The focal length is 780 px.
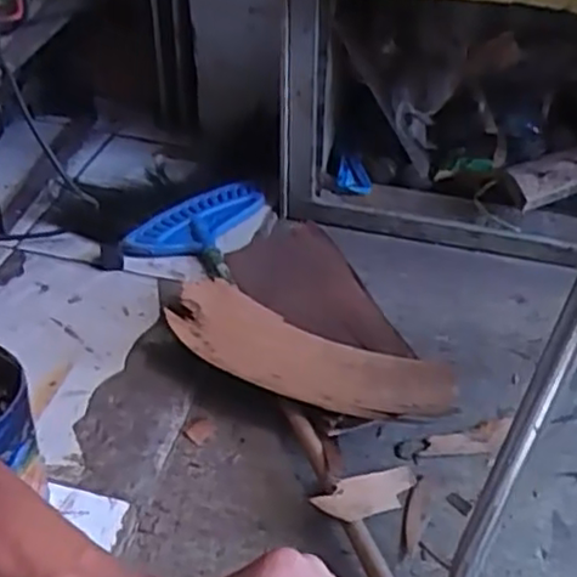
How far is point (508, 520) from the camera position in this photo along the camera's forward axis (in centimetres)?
73.1

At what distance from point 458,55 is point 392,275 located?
1.008ft

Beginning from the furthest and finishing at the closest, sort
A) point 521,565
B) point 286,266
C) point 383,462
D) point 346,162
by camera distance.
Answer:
point 346,162 → point 286,266 → point 383,462 → point 521,565

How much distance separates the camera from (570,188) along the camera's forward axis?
98.4 cm

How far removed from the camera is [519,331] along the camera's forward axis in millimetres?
918

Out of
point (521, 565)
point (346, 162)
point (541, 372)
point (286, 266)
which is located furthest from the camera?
point (346, 162)

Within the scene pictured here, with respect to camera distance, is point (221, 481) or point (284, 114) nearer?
point (221, 481)

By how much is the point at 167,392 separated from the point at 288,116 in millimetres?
384

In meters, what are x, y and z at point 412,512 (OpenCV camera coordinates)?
(0.116, 0.209, 0.734)

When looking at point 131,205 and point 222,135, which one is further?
point 222,135

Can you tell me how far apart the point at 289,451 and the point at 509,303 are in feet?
1.146

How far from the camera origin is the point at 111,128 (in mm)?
1166

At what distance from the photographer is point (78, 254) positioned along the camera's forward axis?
0.968m

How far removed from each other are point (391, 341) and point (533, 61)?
1.413 ft

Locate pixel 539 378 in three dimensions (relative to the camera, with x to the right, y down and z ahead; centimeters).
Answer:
(16.3, 5.8, 50.5)

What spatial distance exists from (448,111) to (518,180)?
0.130 meters

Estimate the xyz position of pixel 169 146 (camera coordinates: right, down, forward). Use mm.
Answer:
(-178, -213, 1159)

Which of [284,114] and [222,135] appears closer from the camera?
[284,114]

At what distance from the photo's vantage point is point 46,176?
1.052 meters

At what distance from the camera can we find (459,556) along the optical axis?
596mm

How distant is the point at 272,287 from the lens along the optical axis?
36.73 inches

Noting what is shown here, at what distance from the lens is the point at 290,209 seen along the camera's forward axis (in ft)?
3.490

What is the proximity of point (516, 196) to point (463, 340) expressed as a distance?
21.5 centimetres
